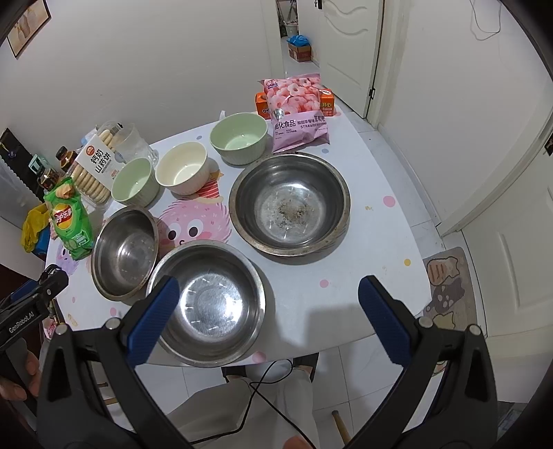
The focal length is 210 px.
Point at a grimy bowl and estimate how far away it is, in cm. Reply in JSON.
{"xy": [289, 203], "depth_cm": 36.7}
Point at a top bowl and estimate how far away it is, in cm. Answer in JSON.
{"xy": [238, 137], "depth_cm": 45.5}
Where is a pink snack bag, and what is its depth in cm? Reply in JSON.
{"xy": [298, 120], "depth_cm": 37.8}
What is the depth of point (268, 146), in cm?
43.8
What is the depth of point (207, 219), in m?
0.376
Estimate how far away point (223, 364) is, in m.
0.217
